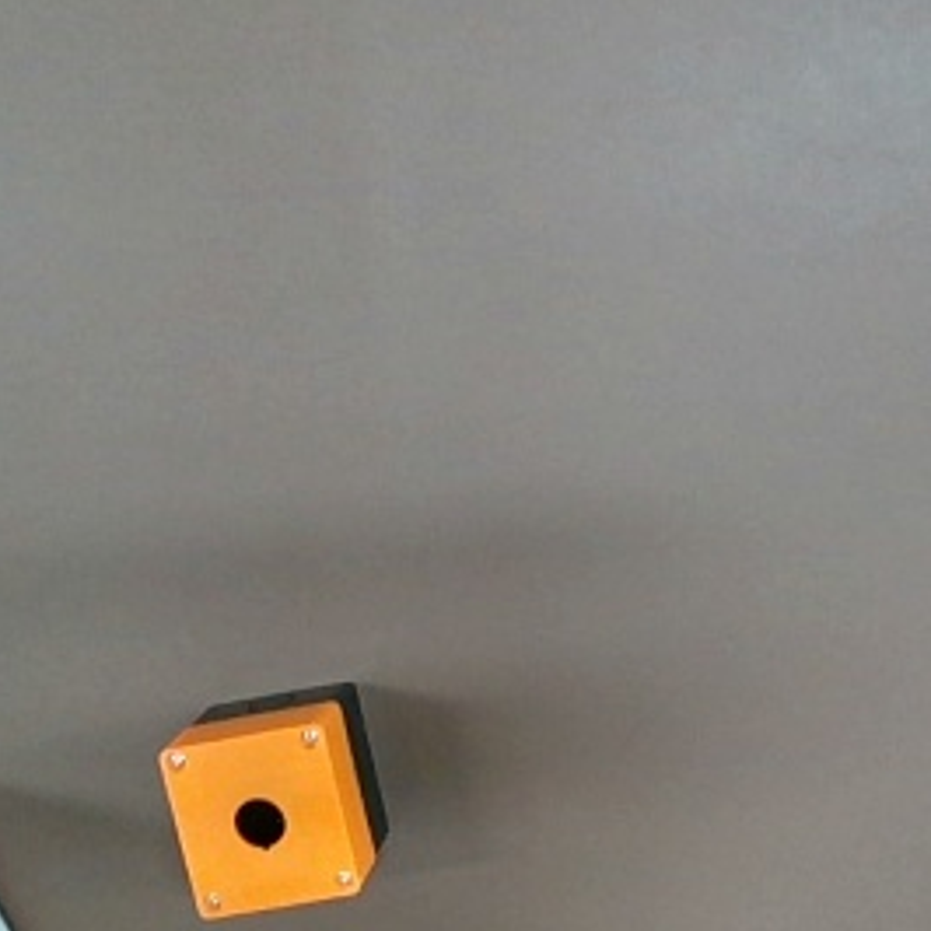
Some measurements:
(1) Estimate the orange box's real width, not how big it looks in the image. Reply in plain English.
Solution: Looks like 0.087 m.
